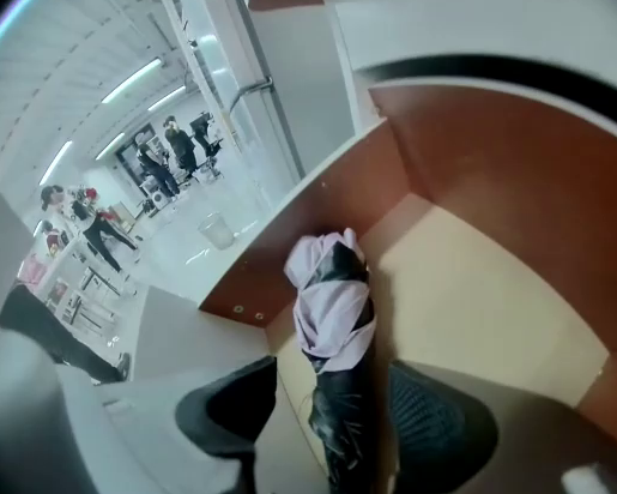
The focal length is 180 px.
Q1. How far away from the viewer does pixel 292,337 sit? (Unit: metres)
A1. 0.198 metres, roughly.

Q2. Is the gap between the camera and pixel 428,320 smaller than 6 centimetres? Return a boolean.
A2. false

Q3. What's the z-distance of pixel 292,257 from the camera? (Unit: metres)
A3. Its depth is about 0.166 metres.

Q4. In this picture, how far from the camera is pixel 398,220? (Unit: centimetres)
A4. Roughly 18.9 centimetres.

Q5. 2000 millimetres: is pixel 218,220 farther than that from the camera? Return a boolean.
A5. false

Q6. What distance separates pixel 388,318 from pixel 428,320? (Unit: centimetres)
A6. That's roughly 3.5 centimetres.

